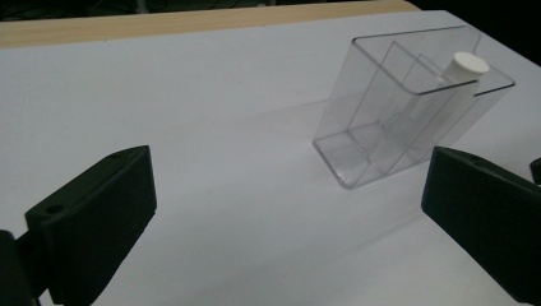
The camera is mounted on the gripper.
Operator: depth of the box seen at 408,111
Robot: 17 centimeters
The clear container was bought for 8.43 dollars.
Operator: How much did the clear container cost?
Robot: The clear container cost 8.43 dollars.
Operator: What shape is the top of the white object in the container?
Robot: Round
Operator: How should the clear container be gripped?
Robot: Gently, by its side walls
Operator: How far away does the tube seen at 461,70 sit from the point where this was shot?
Robot: 21 centimeters
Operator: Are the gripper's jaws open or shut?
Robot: Open, holding nothing
